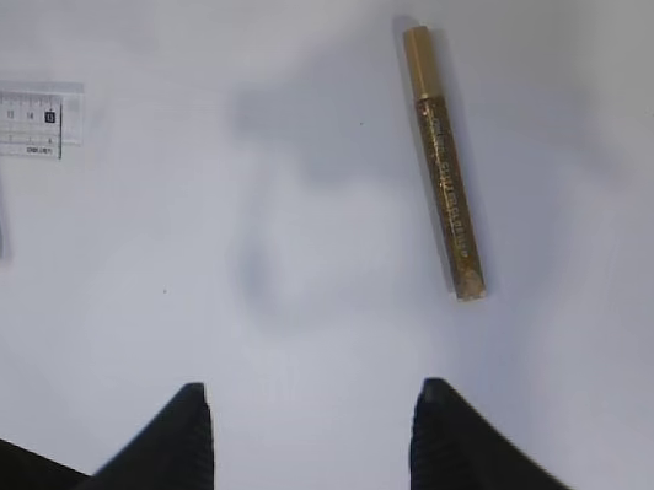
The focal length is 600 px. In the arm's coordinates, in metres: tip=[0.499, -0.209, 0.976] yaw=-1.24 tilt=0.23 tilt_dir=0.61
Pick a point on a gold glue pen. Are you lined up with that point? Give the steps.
Gold glue pen: pixel (443, 160)
Where the gripper would land: (324, 247)
Gap right in the picture ≈ 0.055 m
Gap up in the picture ≈ 0.043 m
Picture right, in the arm's axes = (cos(yaw), sin(yaw)) = (cos(-1.24), sin(-1.24)) = (0.325, -0.946)
Picture up, in the arm's axes = (-sin(yaw), cos(yaw)) = (0.946, 0.325)
Move = gap right * picture right + gap up * picture up = 0.055 * (0.325, -0.946) + 0.043 * (0.946, 0.325) = (0.059, -0.038) m
Goal = tip + move = (0.499, -0.209) + (0.059, -0.038) = (0.558, -0.247) m
Distance to move = sqrt(0.059^2 + (-0.038)^2) = 0.070 m
Lined up (within 0.02 m)? 0.070 >= 0.02, so no
